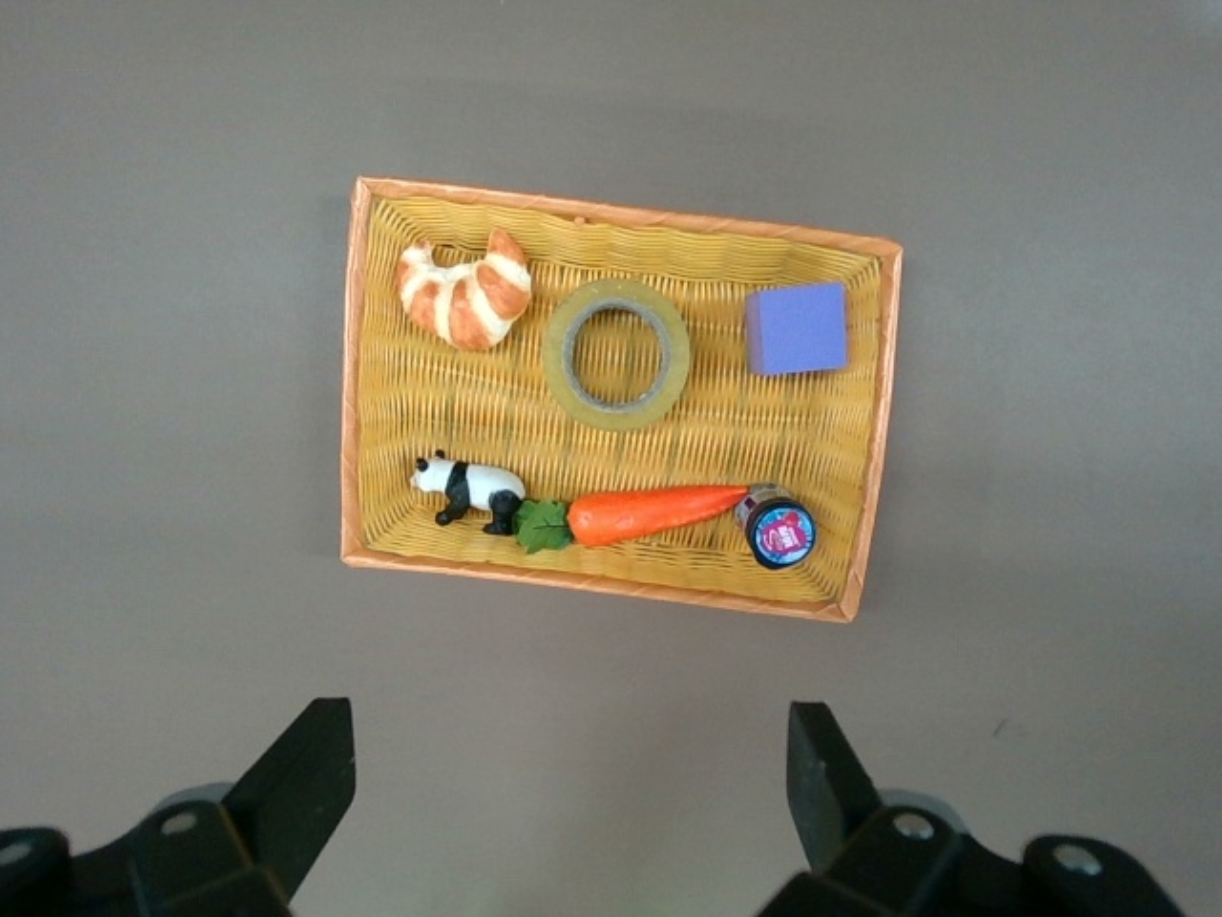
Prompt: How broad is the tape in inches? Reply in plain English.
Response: Measured across, the tape comes to 4.3 inches.

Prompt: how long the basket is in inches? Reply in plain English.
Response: The object referred to as the basket is roughly 15.8 inches long.

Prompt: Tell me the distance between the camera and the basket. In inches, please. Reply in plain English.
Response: The z-distance from the camera to the basket is 23.7 inches.

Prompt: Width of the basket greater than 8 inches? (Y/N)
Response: Y

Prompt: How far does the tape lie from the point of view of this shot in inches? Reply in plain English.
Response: The tape is at a depth of 21.5 inches.

